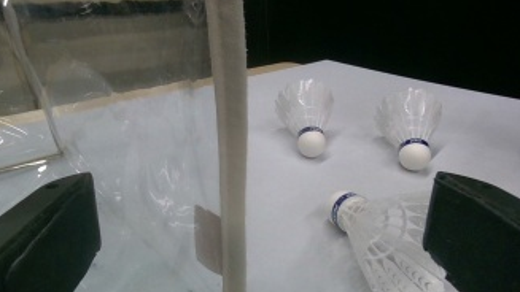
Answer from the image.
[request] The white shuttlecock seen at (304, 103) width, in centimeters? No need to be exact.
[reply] Close to 5 cm.
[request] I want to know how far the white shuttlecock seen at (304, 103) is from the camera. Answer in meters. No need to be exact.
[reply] Roughly 0.34 m.
